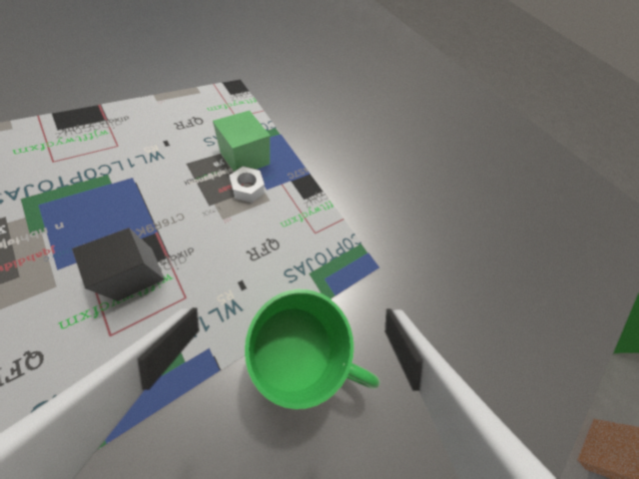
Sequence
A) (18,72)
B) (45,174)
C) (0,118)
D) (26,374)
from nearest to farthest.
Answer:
1. (26,374)
2. (45,174)
3. (0,118)
4. (18,72)

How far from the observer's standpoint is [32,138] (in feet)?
0.994

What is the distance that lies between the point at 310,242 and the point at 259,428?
195mm

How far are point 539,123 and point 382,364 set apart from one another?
2.507m

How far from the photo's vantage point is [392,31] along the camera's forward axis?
62.2cm

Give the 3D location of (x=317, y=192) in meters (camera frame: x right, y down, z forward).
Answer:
(-0.004, -0.068, 0.348)

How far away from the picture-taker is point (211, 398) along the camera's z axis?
0.733ft

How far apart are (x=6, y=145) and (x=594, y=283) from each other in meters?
0.826

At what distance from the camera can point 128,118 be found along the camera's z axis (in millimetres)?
344

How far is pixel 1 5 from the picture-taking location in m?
0.399

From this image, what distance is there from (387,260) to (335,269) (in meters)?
0.074

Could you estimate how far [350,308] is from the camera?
0.284 meters

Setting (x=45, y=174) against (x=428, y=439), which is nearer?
(x=428, y=439)

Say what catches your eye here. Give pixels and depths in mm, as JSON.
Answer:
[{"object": "mug", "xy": [302, 350], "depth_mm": 250}, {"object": "nut", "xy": [247, 178], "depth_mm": 326}, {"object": "block", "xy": [117, 264], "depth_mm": 210}]

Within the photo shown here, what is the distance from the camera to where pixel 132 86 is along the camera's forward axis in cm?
37.4

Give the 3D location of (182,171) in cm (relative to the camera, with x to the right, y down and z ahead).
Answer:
(-18.3, -9.1, 32.2)

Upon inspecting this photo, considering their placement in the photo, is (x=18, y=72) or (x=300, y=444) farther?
(x=18, y=72)

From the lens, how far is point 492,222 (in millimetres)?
389
